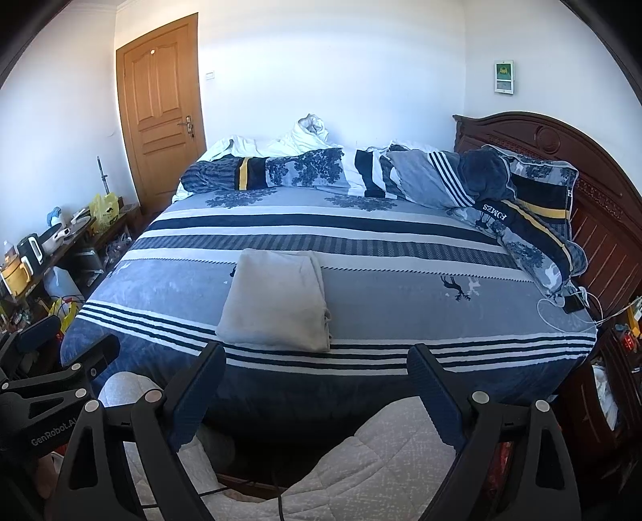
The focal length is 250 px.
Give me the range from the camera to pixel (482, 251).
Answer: 77.7 cm
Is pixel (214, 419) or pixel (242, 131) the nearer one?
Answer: Pixel (214, 419)
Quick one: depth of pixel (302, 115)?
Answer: 177.4 cm
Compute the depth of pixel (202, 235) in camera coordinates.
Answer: 86.9 cm
